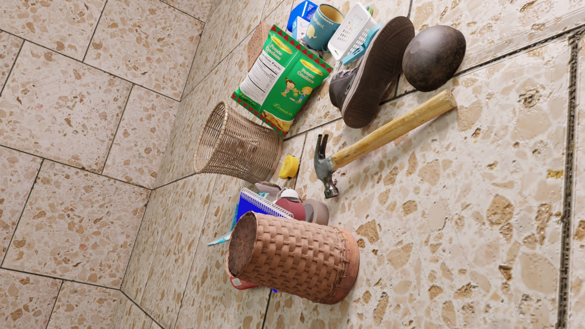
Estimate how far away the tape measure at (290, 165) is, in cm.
110.2
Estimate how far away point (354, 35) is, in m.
0.975
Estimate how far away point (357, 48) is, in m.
1.042
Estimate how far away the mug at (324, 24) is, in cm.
114.2
